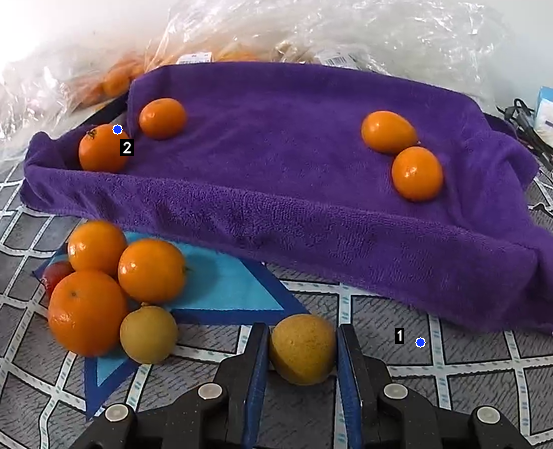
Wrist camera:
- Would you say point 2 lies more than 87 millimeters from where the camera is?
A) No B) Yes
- B)
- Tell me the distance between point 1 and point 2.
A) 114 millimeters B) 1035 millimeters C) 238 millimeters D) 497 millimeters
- C)
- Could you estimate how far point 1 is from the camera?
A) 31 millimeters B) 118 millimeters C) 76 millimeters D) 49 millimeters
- B)
